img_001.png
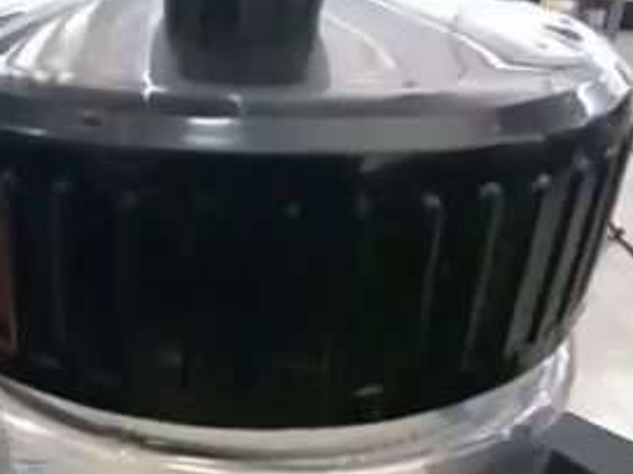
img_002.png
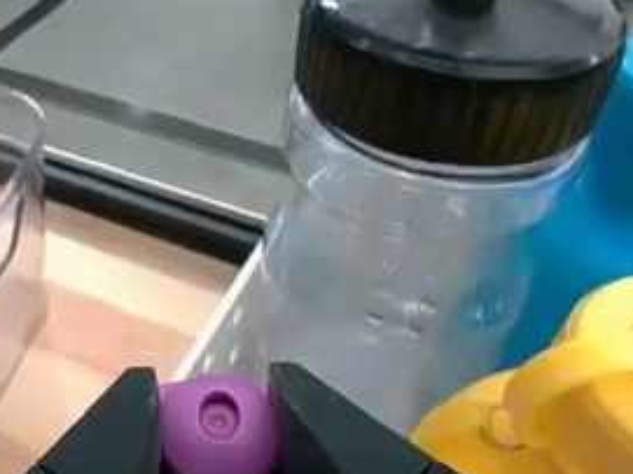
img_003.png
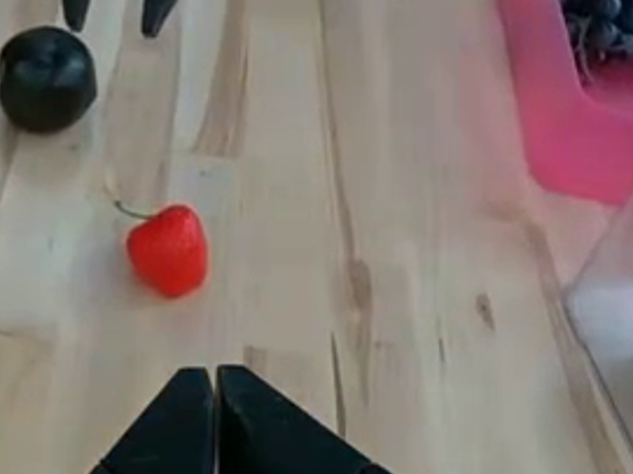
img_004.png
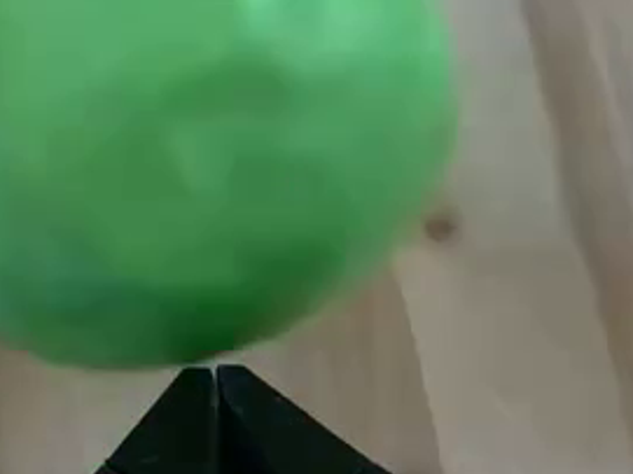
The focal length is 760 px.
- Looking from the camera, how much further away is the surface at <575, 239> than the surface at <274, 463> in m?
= 0.075
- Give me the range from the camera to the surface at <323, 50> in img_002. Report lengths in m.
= 0.165
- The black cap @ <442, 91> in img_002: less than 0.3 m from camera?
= Yes.
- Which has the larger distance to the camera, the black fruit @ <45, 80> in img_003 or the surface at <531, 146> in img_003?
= surface at <531, 146> in img_003
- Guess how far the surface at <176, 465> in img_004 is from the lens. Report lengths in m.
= 0.072
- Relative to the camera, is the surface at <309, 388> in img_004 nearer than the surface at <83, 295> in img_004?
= No.
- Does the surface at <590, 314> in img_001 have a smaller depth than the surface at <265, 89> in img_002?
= No.
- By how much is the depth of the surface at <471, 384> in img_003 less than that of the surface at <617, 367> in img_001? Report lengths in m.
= 2.125
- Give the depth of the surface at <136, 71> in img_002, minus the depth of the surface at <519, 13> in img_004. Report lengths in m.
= 1.917
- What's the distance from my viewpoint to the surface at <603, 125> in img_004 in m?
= 0.149
